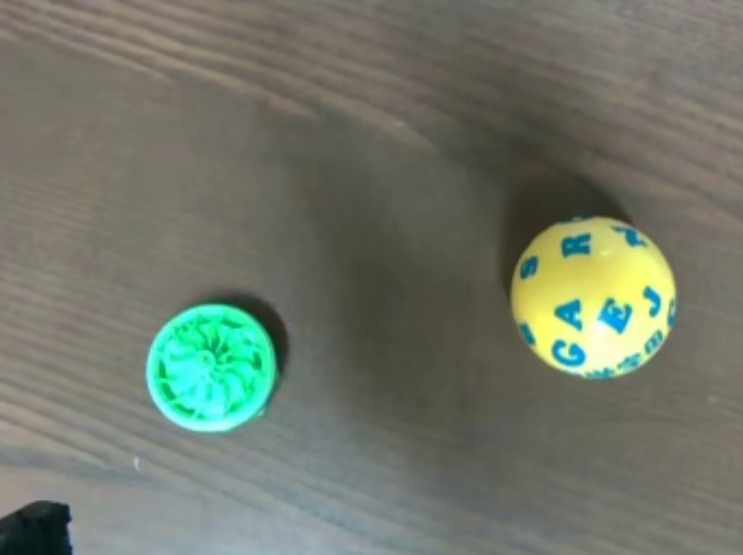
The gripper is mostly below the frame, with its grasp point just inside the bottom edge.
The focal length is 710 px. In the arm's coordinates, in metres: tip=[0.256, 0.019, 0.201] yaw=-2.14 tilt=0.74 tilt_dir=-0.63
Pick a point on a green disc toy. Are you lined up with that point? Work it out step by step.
Green disc toy: at (216, 366)
Where the gripper would land if it went straight down: (370, 512)
Error right in the picture ≈ -0.064 m
Error up in the picture ≈ 0.057 m
Picture right, in the arm's axes = (cos(yaw), sin(yaw)) = (cos(-2.14), sin(-2.14)) = (-0.539, -0.842)
Picture up, in the arm's axes = (-sin(yaw), cos(yaw)) = (0.842, -0.539)
Move = error right * picture right + error up * picture up = -0.064 * (-0.539, -0.842) + 0.057 * (0.842, -0.539) = (0.082, 0.023) m
Goal = tip + move = (0.256, 0.019) + (0.082, 0.023) = (0.338, 0.042) m
Length of the move = sqrt(0.082^2 + 0.023^2) = 0.085 m
Lined up (within 0.02 m)? 0.085 >= 0.02, so no
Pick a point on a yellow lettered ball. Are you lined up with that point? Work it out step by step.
Yellow lettered ball: at (593, 297)
Where the gripper would land if it went straight down: (370, 512)
Error right in the picture ≈ 0.079 m
Error up in the picture ≈ 0.078 m
Picture right, in the arm's axes = (cos(yaw), sin(yaw)) = (cos(-2.14), sin(-2.14)) = (-0.539, -0.842)
Picture up, in the arm's axes = (-sin(yaw), cos(yaw)) = (0.842, -0.539)
Move = error right * picture right + error up * picture up = 0.079 * (-0.539, -0.842) + 0.078 * (0.842, -0.539) = (0.023, -0.109) m
Goal = tip + move = (0.256, 0.019) + (0.023, -0.109) = (0.279, -0.090) m
Length of the move = sqrt(0.023^2 + (-0.109)^2) = 0.111 m
Lined up (within 0.02 m)? 0.111 >= 0.02, so no
